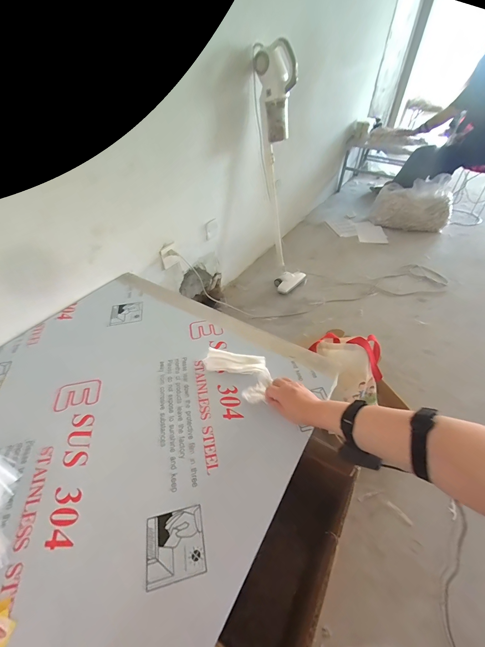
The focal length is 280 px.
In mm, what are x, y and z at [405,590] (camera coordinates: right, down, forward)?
(423, 694, 738)

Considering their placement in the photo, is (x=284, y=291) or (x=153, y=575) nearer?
(x=153, y=575)

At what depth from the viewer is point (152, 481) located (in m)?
0.518

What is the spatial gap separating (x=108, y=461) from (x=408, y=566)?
0.831 meters

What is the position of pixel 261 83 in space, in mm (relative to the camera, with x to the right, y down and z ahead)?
(78, -959, 1134)

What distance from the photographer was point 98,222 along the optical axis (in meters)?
0.899

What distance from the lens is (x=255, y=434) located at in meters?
0.599

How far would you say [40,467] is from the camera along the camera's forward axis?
1.750 ft

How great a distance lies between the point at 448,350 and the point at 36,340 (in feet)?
5.375

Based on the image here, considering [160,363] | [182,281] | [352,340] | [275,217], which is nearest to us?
[160,363]

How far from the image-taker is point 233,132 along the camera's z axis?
1.236 m

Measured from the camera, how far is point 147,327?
2.666 feet

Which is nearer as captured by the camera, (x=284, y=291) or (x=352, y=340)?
(x=352, y=340)

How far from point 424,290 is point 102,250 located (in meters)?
1.598

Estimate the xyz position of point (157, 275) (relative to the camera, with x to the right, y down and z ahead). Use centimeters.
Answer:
(-33.4, -19.1, 112.2)

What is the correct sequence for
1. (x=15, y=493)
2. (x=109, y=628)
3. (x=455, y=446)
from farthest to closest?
(x=15, y=493), (x=109, y=628), (x=455, y=446)

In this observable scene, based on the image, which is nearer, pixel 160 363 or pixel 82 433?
pixel 82 433

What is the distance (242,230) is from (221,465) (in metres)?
1.222

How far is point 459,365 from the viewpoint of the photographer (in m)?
1.312

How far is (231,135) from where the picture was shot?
1.238 metres

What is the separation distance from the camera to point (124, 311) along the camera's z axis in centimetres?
85.3

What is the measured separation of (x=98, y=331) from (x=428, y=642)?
112.9 cm

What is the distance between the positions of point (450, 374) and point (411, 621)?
97.0 centimetres
